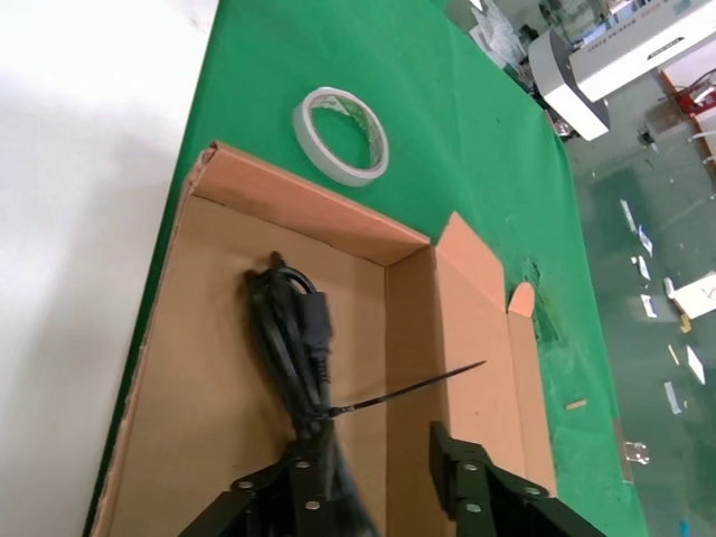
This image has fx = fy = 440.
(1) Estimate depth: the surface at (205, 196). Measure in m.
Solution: 0.279m
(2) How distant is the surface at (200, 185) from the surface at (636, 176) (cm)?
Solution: 456.8cm
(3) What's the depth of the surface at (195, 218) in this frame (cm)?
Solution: 27.1cm
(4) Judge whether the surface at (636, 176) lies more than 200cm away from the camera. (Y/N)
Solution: Y
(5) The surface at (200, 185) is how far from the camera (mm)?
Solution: 268mm
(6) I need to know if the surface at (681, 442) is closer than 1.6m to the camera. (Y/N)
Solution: N
